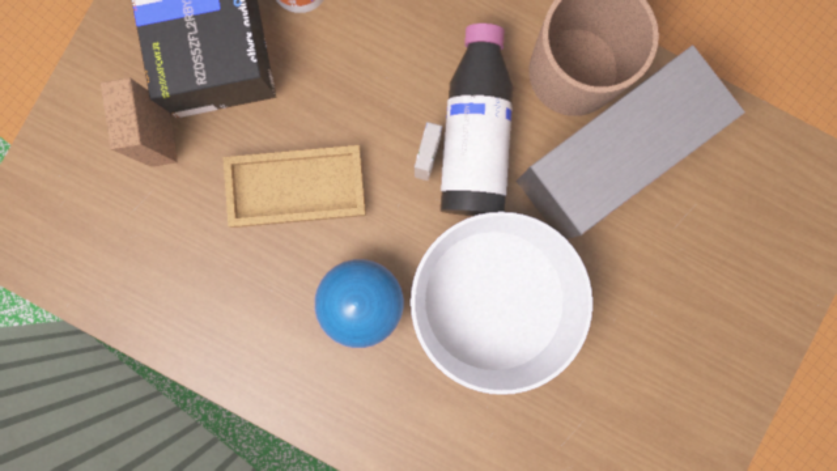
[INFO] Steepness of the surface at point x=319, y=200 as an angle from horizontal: 0 deg
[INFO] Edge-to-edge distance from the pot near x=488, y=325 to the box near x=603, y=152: 0.8 cm
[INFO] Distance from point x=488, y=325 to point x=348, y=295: 12.3 cm
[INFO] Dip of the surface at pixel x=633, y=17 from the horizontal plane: 89 deg
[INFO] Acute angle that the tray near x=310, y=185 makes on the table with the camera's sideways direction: 5 deg
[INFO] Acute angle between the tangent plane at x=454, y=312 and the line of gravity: 90 deg
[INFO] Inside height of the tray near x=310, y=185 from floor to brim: 1.1 cm
